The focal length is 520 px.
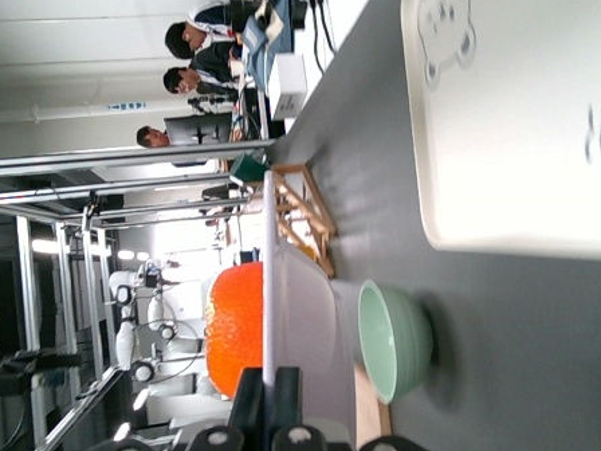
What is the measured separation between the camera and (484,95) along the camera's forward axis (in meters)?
0.41

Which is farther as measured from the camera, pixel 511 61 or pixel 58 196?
pixel 58 196

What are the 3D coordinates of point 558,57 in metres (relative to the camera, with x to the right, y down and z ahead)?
(0.161, -0.105, 0.322)

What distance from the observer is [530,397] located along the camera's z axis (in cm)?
39.4

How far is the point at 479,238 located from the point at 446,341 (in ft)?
0.48

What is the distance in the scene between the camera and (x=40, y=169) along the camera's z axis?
4.591 feet

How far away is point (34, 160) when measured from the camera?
1.39m

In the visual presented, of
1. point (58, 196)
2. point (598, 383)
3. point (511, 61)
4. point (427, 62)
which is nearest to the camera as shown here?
point (598, 383)

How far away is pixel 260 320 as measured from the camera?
21.5 cm

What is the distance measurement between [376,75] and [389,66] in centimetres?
4.8

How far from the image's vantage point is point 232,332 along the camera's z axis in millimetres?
217

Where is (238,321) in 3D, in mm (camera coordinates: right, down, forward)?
(-26, 40, 217)

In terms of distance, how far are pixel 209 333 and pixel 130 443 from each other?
0.11 m

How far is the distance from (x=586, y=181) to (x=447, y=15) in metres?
0.22

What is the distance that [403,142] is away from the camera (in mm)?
601

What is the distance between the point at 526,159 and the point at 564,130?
0.140ft

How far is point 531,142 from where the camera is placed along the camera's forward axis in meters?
0.36

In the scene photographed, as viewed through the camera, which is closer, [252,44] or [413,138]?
[413,138]

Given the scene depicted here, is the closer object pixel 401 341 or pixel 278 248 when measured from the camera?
pixel 278 248

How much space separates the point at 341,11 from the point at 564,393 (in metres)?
0.68

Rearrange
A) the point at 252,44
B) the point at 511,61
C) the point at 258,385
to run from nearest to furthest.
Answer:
the point at 258,385
the point at 511,61
the point at 252,44

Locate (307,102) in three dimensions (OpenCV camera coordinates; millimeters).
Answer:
(15, -265, 1120)

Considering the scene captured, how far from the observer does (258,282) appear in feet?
0.74
